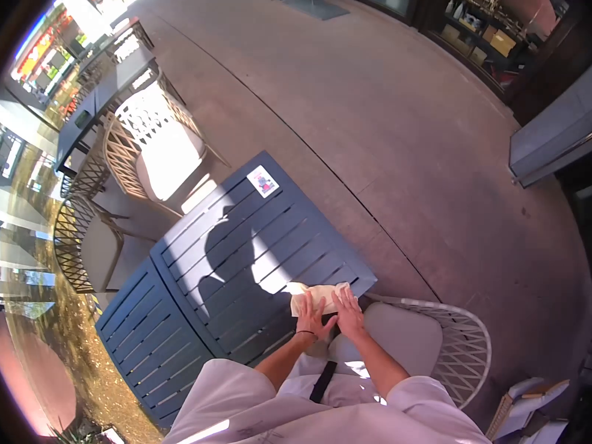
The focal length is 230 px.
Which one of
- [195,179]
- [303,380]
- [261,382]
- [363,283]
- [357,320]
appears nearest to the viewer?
[261,382]

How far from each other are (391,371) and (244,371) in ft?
1.014

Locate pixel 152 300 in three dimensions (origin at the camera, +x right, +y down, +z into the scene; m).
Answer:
(-0.628, 0.327, 0.796)

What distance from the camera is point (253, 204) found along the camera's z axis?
834 mm

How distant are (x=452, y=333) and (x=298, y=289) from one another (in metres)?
0.814

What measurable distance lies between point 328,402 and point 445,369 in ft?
2.894

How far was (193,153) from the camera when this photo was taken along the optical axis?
124.3 cm

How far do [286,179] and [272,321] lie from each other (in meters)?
0.522

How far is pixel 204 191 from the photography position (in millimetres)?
1663

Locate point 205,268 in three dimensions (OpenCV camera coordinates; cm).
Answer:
(-34.6, 17.2, 80.2)

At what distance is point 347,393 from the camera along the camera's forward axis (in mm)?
442

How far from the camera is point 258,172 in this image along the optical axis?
2.824 feet

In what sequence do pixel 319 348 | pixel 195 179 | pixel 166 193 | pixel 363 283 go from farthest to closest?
pixel 195 179
pixel 166 193
pixel 319 348
pixel 363 283

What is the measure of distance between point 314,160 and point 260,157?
35.70 inches

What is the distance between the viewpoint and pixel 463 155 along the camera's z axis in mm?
1540

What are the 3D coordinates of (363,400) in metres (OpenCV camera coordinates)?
(0.161, 0.456, 0.428)

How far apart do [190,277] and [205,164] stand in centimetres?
122.4

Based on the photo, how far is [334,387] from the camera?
45.9cm

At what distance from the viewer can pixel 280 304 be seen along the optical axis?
0.749 metres

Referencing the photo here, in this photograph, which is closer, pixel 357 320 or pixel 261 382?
pixel 261 382

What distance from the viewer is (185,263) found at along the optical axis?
2.650 feet

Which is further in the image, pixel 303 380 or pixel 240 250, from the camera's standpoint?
pixel 240 250
